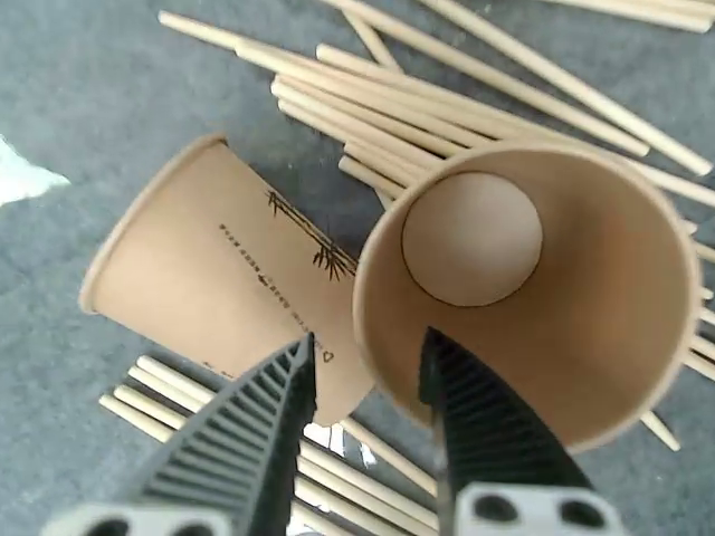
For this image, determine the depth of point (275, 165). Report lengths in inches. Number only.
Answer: 8.2
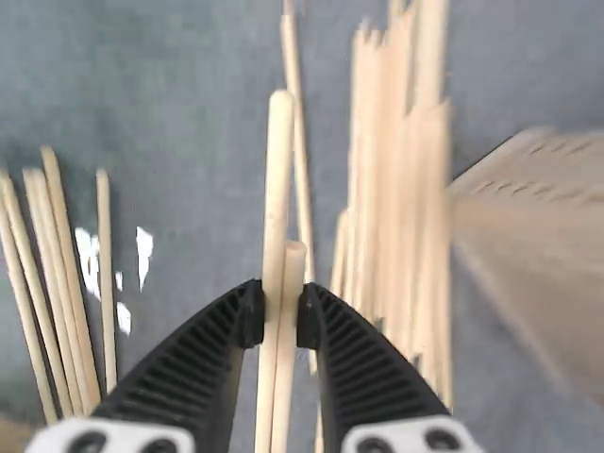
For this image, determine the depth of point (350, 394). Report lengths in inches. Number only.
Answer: 3.5
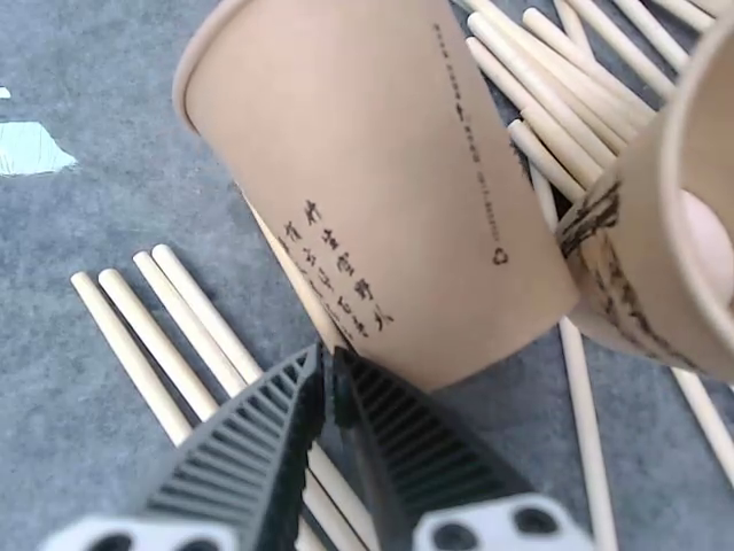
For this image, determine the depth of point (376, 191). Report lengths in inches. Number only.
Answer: 4.1
